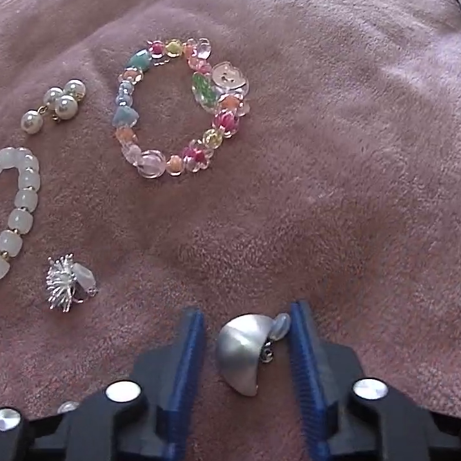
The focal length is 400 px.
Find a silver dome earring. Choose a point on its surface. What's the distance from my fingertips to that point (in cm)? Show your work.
Where the fingertips would meet: pixel (251, 323), depth: about 12.9 cm
Silver dome earring: pixel (244, 354), depth: about 10.6 cm
Ahead = object depth - fingertip depth = 10.6 - 12.9 = -2.3 cm
Right of the fingertips: about -0.2 cm
Down from the fingertips: about 0.3 cm
Distance = sqrt(ahead^2 + right^2 + down^2) = sqrt((-2.3)^2 + (-0.2)^2 + 0.3^2) = 2.3 cm
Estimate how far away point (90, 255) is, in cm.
13.7
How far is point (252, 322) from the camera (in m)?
0.11
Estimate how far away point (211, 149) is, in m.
0.15
